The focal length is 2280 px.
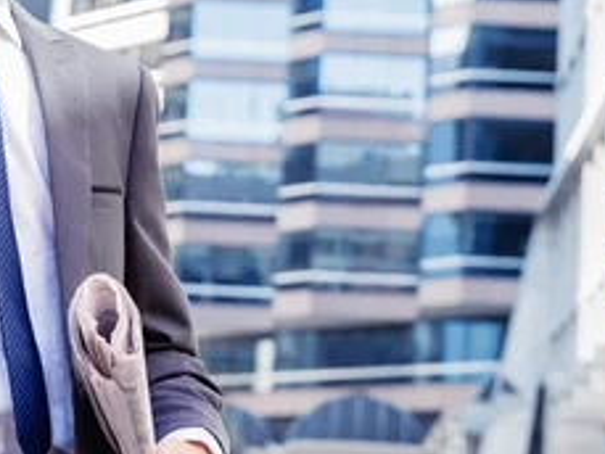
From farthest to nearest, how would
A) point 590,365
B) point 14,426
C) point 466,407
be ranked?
point 466,407, point 590,365, point 14,426

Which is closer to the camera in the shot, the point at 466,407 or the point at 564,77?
the point at 564,77

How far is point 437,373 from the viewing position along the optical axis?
7919cm

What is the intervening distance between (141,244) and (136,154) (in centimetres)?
12

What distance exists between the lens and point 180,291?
2745 millimetres

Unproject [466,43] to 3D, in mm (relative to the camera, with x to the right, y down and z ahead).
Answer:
(5717, -6407, 79601)

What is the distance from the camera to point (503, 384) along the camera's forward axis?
69.1m

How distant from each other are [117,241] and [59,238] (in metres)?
0.13

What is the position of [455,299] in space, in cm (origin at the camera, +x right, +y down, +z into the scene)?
(529, 251, 7874)

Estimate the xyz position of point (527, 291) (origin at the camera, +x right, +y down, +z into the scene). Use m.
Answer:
(6.13, 1.77, 62.29)

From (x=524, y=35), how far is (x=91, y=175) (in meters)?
76.5

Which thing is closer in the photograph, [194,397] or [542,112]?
[194,397]

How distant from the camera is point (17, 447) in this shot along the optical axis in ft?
8.43

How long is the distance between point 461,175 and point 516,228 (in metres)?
2.75

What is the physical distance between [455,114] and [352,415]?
11914 millimetres

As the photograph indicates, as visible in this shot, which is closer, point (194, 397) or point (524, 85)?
point (194, 397)

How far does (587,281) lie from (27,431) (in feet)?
137

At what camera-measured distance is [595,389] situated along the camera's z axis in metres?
37.8

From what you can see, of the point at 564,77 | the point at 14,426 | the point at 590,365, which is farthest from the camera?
the point at 564,77

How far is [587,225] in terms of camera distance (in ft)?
151

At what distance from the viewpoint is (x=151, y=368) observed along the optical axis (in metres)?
2.76

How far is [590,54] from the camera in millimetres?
44913

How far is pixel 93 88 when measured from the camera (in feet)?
9.20
